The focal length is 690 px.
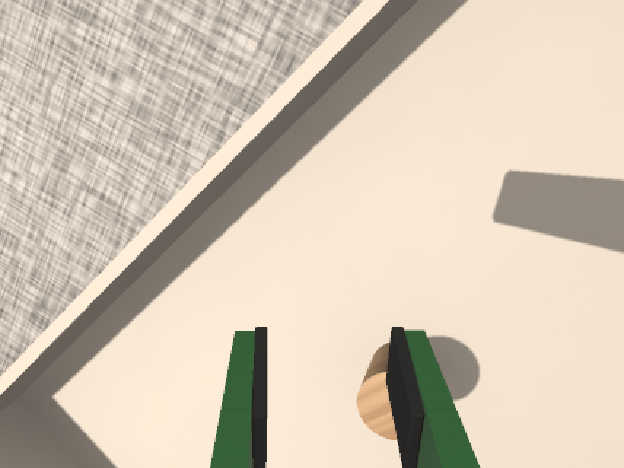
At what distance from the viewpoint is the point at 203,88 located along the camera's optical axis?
0.219 metres

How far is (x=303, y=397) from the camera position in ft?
0.782

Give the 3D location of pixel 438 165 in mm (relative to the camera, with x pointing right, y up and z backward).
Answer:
(37, 20, -204)

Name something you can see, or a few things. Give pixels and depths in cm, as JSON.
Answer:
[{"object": "tray", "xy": [462, 220], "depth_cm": 20.7}]

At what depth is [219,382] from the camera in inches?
9.68

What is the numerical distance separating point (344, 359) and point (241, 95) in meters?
0.092

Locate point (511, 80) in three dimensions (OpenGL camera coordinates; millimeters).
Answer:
(54, 42, -192)

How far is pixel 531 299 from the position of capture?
20.8cm

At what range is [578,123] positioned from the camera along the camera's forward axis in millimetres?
191

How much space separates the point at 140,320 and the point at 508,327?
12.6cm

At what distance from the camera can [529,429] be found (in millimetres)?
220

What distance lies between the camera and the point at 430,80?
7.79 inches

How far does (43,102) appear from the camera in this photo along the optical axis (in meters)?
0.236

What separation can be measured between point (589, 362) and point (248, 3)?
0.483 ft
